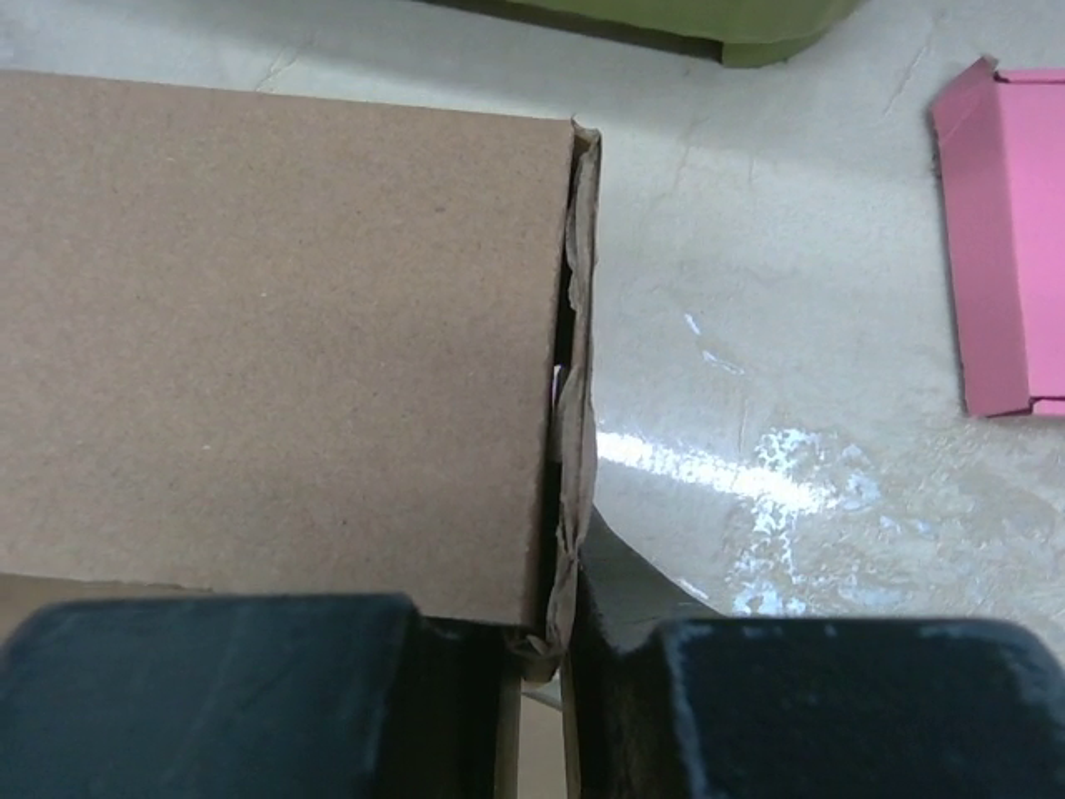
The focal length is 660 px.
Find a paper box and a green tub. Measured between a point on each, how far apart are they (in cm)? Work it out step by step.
Paper box: at (1000, 120), depth ≈ 23.5 cm
Green tub: at (759, 32), depth ≈ 23.5 cm
Difference in the image plane ≈ 9.4 cm
Depth difference = 23.5 - 23.5 = 0.0 cm
Straight-line distance = √(difference in the image plane² + depth difference²) = √(9.4² + 0.0²) = 9.4 cm
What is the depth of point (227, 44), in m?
0.27
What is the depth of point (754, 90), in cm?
26.5
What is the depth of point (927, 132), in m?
0.26
